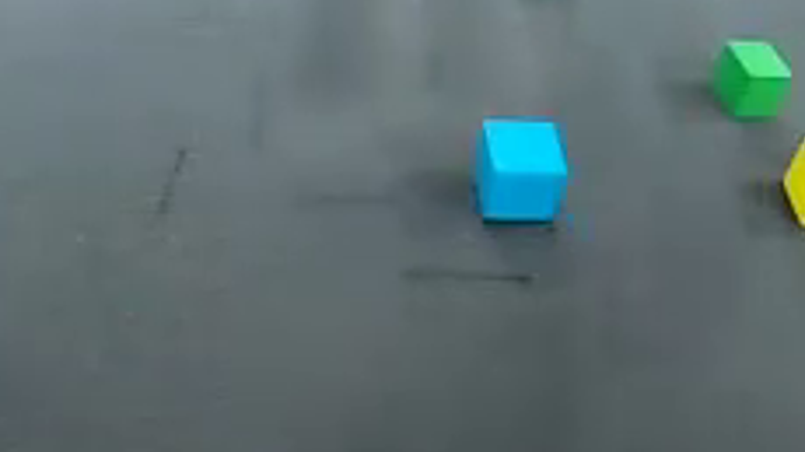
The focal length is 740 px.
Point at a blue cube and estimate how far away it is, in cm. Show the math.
Position in the image: (516, 162)
Opposite edges: (521, 120), (521, 222)
Apparent size = 222 - 120 = 102 px
Physical size ≈ 4.2 cm
Depth = focal length * physical size / apparent size = 740 * 4.2 / 102 = 30.5 cm
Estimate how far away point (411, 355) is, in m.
0.264
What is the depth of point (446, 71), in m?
0.366
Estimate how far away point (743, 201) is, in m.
0.307
